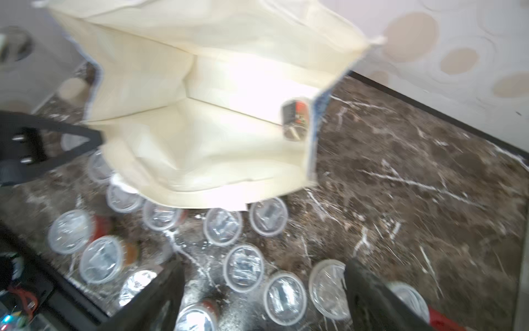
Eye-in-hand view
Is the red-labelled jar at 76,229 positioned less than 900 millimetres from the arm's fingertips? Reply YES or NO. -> YES
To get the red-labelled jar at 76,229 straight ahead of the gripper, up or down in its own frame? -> down
